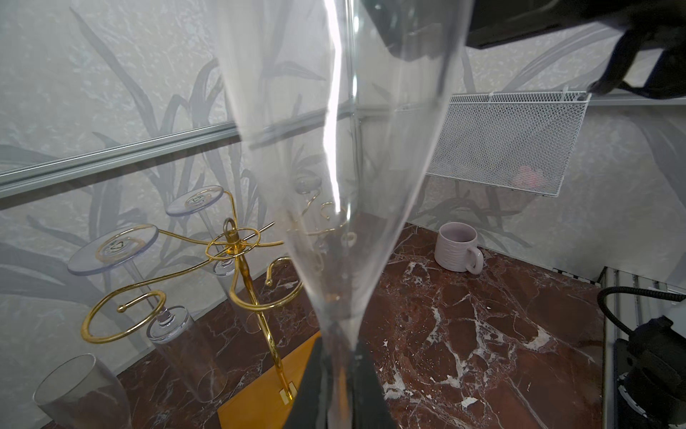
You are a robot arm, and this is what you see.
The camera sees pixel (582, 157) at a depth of 532 mm.
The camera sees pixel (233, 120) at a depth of 591 mm.
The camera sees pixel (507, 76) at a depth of 568 mm.
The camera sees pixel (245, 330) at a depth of 553 mm.
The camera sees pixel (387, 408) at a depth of 62 mm.
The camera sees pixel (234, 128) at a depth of 563 mm.
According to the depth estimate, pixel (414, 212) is 913 mm from the camera.
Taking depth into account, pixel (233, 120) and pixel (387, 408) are 653 mm apart.
